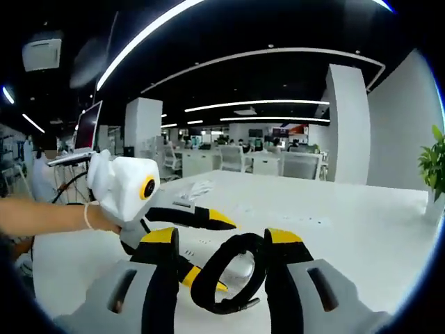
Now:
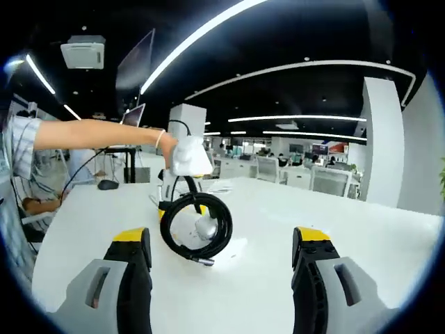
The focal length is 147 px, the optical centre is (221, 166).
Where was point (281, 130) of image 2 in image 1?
[238, 116]
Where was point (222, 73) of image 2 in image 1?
[180, 62]
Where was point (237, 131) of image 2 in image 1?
[194, 120]
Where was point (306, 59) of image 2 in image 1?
[270, 46]
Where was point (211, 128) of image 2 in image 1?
[168, 120]
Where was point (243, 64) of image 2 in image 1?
[203, 52]
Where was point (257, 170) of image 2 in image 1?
[221, 159]
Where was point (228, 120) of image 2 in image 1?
[184, 110]
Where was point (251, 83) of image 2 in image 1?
[209, 71]
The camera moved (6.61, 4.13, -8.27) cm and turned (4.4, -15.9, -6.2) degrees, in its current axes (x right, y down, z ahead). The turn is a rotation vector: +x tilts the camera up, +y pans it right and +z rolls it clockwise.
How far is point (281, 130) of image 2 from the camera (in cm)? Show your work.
Same point in image 1: (238, 116)
Lens distortion: too large to triangulate
Depth ≈ 474.4 cm
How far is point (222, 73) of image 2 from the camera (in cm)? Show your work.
Same point in image 1: (180, 62)
Lens distortion: too large to triangulate
Depth ≈ 292.4 cm
